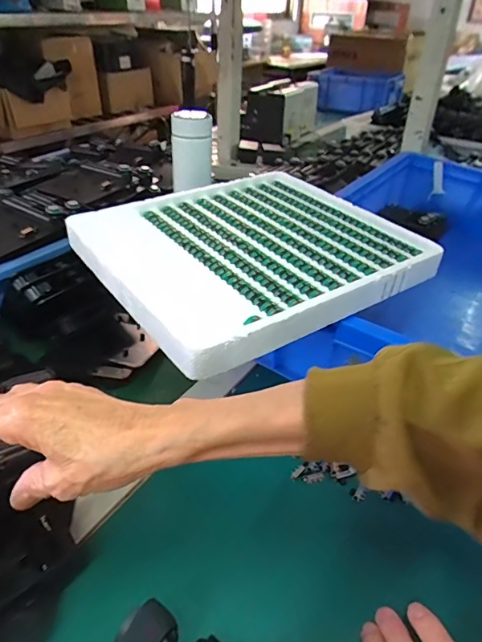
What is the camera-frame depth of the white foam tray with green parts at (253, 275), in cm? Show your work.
Edges: (128, 314), (440, 246)
Real span across the line of sight ≈ 35.2 cm
Span in pixels = √((440 - 128)² + (314 - 246)²) = 319 px
Focal length ≈ 450 px
Distance from the camera = focal length · real span / span in pixels = 450 · 35.2 / 319 = 49.7 cm
